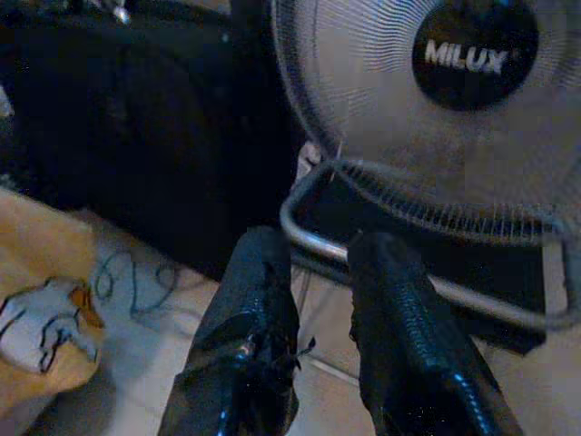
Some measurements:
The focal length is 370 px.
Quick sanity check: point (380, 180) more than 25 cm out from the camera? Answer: yes
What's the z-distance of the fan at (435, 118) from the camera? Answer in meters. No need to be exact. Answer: Approximately 0.38 m.
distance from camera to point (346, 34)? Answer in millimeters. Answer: 389 mm, roughly.
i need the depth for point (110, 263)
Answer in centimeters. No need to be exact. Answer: Somewhere near 97 cm.
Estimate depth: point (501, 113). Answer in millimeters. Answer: It's roughly 347 mm from the lens.
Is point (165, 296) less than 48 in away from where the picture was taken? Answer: yes
